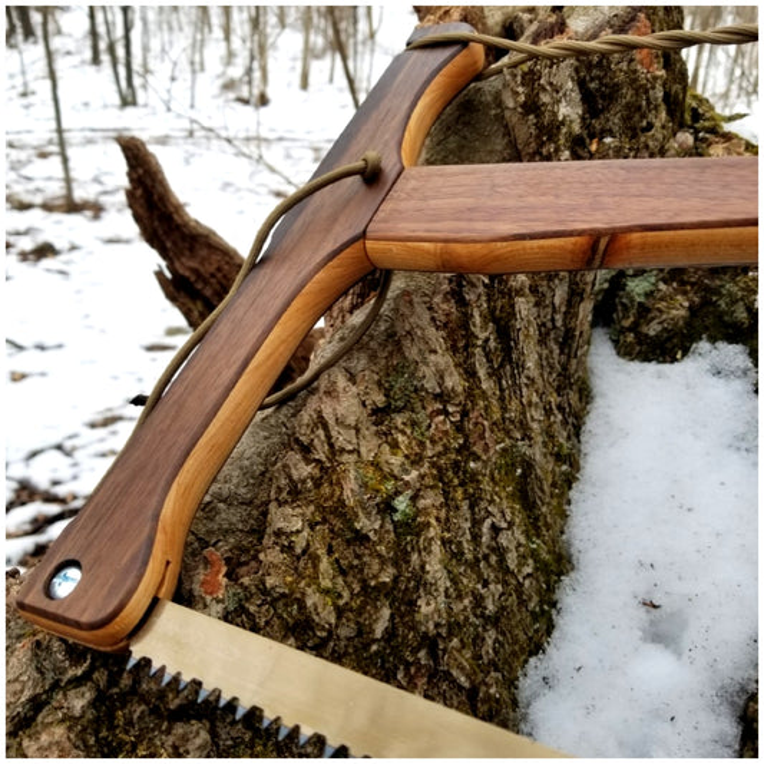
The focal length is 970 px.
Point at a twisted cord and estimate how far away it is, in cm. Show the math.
Pixel: (595, 45)
Endpoints: (409, 48), (756, 36)
Apparent span = √((756 - 409)² + (48 - 36)²) = 347 px
Physical span ≈ 15.5 cm
Distance from the camera = focal length · physical span / apparent span = 970 · 15.5 / 347 = 43.3 cm
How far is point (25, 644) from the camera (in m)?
0.39
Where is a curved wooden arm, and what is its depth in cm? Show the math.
Pixel: (237, 369)
Endpoints: (65, 635), (465, 25)
Apparent span = √((465 - 65)² + (635 - 25)²) = 729 px
Physical span ≈ 30.5 cm
Distance from the camera = focal length · physical span / apparent span = 970 · 30.5 / 729 = 40.6 cm
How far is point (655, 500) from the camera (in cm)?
48.5
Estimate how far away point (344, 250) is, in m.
0.42
